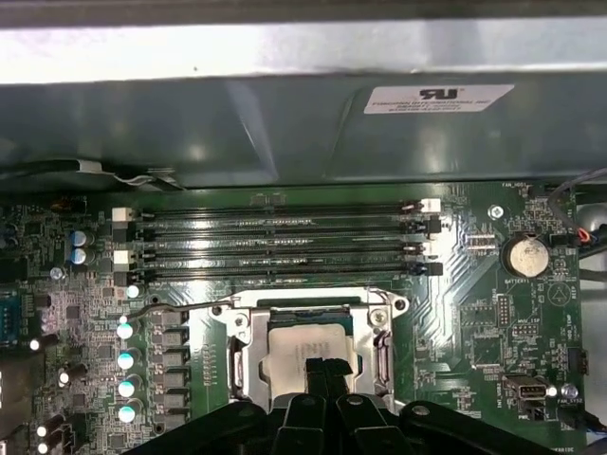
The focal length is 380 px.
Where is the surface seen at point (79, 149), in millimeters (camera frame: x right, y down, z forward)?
(-78, -29, 130)

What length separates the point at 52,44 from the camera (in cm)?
4.6

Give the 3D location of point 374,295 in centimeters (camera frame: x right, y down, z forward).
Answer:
(3.7, 3.2, 19.2)

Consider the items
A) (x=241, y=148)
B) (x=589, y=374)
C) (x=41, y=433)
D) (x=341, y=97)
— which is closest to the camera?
(x=341, y=97)

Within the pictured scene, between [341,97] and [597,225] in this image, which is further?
[597,225]

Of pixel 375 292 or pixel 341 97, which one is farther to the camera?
pixel 375 292

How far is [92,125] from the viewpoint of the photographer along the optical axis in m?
0.105

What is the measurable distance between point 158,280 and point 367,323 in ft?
0.354

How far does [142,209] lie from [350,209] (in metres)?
0.104

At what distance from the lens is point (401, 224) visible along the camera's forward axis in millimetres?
192

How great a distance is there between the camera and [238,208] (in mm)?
193

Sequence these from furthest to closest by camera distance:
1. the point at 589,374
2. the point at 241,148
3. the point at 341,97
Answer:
the point at 589,374
the point at 241,148
the point at 341,97

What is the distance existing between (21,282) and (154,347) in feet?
0.251

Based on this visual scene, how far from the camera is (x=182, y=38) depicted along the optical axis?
0.152 feet

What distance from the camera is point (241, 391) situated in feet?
0.607

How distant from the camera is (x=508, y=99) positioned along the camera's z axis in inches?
3.40

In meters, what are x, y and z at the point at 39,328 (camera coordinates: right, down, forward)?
(-0.135, 0.050, 0.192)

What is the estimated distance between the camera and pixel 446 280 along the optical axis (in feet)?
0.640

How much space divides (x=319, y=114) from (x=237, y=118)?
2.1 centimetres

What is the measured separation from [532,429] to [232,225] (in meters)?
0.189

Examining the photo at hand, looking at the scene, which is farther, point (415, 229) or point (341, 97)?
point (415, 229)

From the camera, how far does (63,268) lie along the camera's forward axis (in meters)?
0.193

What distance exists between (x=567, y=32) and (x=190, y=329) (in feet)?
0.614
